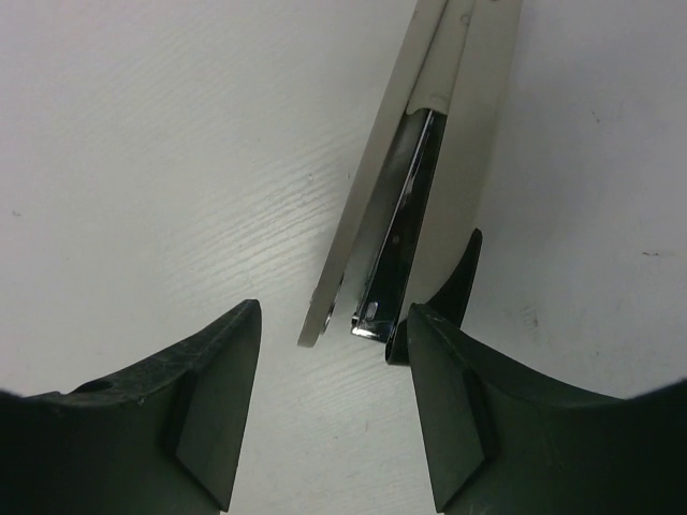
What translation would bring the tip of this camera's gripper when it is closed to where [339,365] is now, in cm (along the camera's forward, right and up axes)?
(5.7, 0.2, -3.5)

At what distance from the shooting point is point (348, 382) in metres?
0.21

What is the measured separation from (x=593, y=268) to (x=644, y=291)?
0.02 meters

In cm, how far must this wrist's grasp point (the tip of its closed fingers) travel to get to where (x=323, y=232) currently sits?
5.1

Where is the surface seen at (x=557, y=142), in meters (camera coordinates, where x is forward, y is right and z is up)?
(0.167, 0.086, 0.045)

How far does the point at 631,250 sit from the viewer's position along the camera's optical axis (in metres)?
0.17

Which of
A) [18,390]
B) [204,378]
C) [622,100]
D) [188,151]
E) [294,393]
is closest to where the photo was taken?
[204,378]

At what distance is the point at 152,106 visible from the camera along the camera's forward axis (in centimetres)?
18.7

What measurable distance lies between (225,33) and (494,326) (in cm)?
17.2

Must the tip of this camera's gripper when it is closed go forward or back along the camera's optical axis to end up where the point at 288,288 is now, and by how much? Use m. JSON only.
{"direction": "forward", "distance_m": 0.050}

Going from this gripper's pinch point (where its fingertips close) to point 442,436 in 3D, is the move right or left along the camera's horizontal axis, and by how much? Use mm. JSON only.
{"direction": "right", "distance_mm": 27}

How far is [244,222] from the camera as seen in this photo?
195mm

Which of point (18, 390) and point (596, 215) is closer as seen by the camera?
point (596, 215)

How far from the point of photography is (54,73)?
19.0 cm

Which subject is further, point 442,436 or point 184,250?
point 184,250

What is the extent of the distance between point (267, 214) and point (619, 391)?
0.585 ft

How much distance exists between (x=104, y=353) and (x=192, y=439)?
17.7 cm

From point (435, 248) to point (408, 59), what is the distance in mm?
67

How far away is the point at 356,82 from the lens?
17.3 centimetres

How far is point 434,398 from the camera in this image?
0.351ft

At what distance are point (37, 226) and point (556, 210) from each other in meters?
0.25

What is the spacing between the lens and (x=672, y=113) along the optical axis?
159 mm

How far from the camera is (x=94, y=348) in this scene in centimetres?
22.5

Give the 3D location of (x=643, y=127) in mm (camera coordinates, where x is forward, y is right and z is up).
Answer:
(161, 117, 50)

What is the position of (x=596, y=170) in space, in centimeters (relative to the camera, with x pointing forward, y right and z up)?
(16.7, 10.2, 3.4)

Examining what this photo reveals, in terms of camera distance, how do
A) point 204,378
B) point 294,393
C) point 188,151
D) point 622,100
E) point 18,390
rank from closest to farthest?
point 204,378
point 622,100
point 188,151
point 294,393
point 18,390

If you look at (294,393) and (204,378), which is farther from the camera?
(294,393)
